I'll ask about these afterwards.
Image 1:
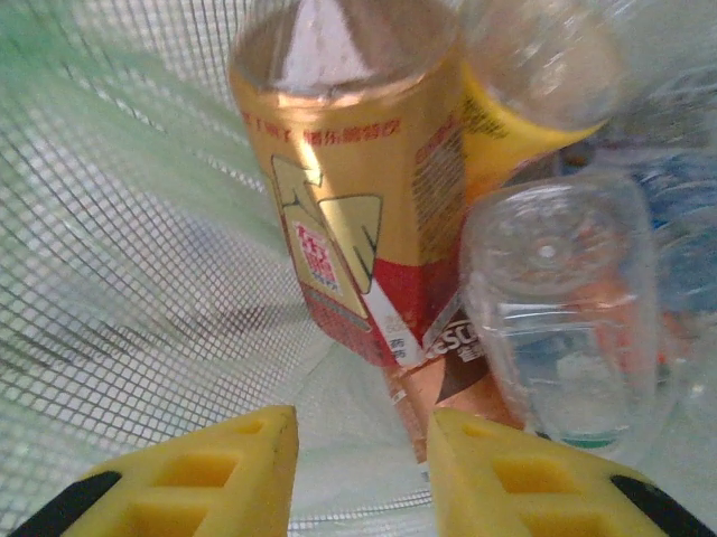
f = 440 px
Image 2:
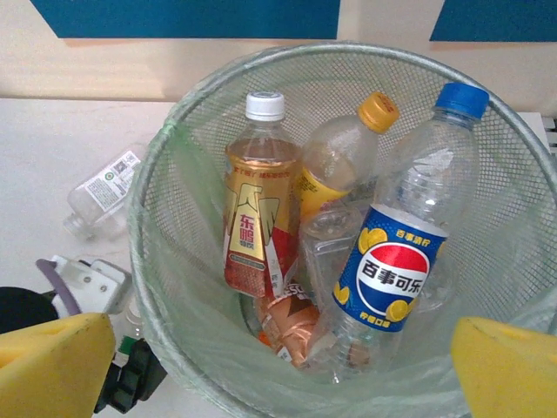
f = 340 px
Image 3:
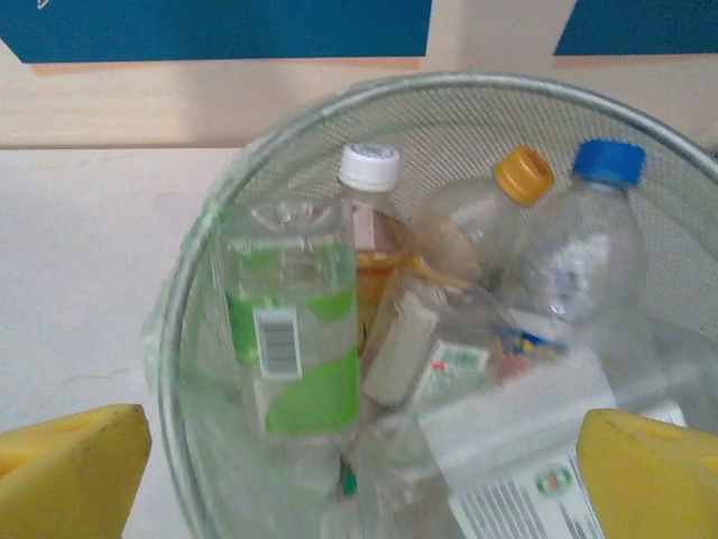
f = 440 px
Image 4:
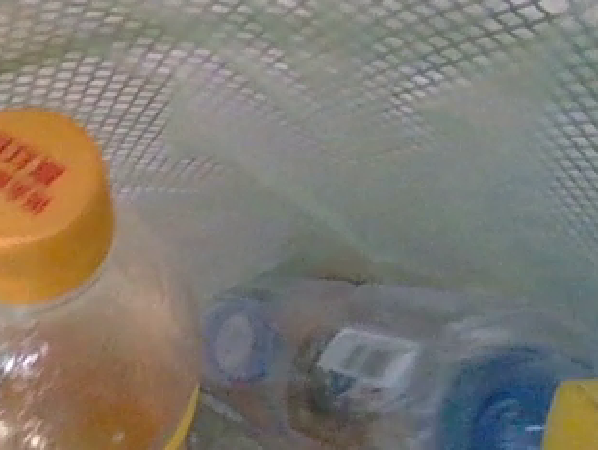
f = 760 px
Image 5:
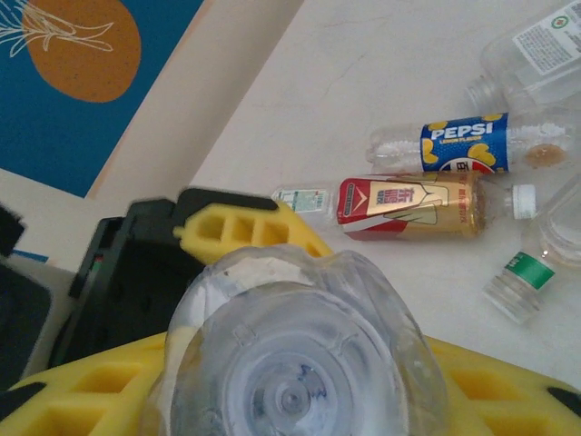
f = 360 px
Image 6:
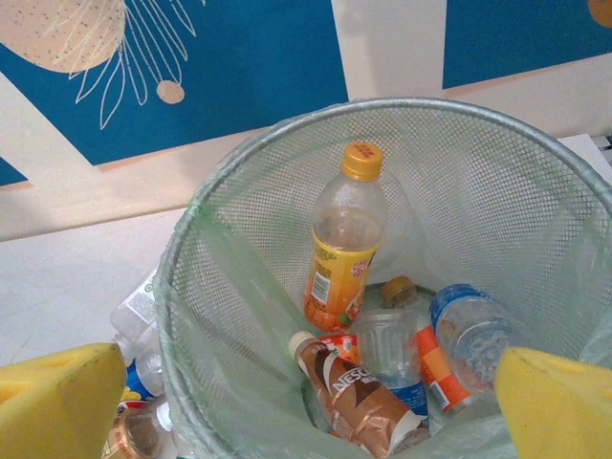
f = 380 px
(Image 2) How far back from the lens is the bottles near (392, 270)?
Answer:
0.227 m
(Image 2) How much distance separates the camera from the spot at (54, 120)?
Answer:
0.614 m
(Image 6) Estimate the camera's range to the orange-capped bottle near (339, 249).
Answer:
0.316 m
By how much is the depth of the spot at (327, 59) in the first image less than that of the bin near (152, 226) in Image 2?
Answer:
0.109 m
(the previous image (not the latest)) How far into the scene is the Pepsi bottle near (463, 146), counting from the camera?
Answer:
0.338 m
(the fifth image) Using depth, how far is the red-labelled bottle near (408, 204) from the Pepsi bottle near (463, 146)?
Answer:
0.075 m
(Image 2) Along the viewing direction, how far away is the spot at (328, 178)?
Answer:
0.304 m
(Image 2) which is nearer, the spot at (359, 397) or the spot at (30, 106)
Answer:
the spot at (359, 397)
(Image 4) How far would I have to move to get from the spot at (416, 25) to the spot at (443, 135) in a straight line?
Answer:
0.033 m
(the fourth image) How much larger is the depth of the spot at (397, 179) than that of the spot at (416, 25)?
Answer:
0.053 m
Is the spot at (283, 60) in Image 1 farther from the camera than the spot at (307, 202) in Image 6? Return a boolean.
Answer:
false
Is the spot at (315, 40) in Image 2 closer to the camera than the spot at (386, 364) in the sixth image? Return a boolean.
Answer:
false
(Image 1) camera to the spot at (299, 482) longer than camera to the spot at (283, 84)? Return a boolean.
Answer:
true
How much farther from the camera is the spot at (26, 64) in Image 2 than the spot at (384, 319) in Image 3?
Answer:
0.347 m
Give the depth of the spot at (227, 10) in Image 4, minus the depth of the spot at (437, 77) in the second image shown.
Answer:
-0.134 m
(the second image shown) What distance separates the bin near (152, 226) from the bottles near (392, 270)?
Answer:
0.158 m
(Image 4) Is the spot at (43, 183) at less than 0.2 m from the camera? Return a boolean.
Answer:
true
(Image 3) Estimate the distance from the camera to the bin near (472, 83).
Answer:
0.222 m
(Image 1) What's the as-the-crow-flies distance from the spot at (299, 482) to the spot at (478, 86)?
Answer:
0.185 m
